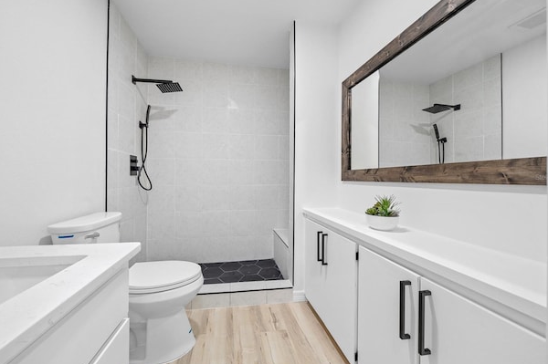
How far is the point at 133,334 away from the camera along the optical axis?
64.2 inches

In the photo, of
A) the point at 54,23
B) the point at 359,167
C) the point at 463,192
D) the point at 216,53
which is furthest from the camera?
the point at 216,53

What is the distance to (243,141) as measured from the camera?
10.0ft

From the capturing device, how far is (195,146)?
296 centimetres

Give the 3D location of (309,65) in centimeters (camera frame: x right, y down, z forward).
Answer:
(29, -96, 221)

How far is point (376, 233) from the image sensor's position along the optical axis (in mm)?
1263

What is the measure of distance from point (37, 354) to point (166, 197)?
2573 millimetres

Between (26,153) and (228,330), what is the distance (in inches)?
58.3

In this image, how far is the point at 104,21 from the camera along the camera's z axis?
186 cm

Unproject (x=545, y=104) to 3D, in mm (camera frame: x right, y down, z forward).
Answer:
(830, -238, 823)

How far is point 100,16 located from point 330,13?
1.63 m

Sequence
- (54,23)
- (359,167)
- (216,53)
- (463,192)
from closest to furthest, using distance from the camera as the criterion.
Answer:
(463,192)
(54,23)
(359,167)
(216,53)

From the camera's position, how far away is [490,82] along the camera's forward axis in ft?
3.31

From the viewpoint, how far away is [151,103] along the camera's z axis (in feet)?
9.31

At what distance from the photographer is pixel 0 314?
448mm

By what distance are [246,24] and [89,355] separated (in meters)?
2.35

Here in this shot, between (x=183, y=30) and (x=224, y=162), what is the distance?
51.8 inches

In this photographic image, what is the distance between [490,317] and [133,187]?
2.56 meters

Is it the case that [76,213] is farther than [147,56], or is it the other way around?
[147,56]

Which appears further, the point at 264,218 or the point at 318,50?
the point at 264,218

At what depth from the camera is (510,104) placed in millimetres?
939

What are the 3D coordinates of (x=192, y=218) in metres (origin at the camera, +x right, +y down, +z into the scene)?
(-0.89, 0.39, 2.97)
